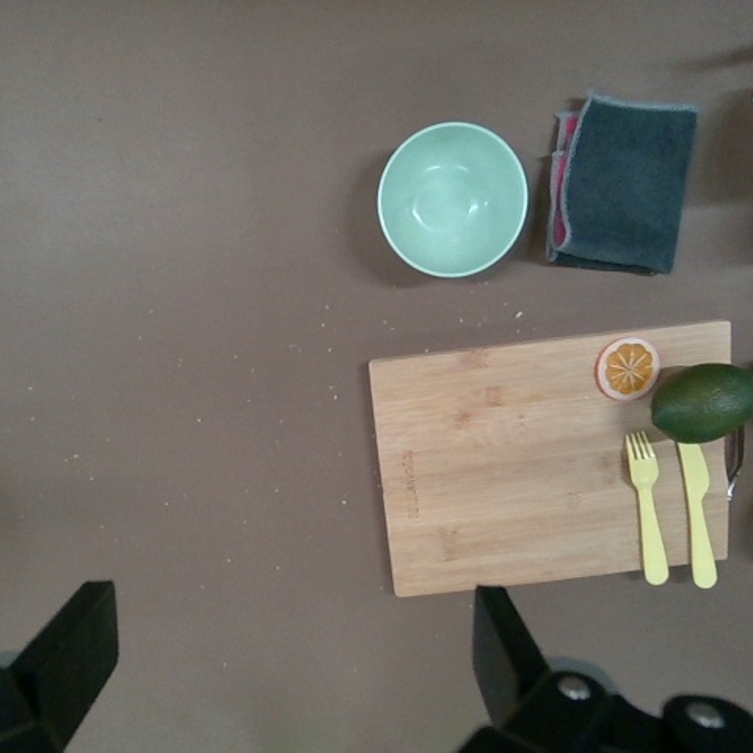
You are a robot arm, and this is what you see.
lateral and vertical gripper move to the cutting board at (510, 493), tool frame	6.9 inches right / 3.8 inches down
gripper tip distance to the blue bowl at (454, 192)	17.1 inches
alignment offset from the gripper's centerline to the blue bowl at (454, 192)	4.4 inches right / 7.0 inches up
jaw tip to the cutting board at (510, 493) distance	17.7 inches
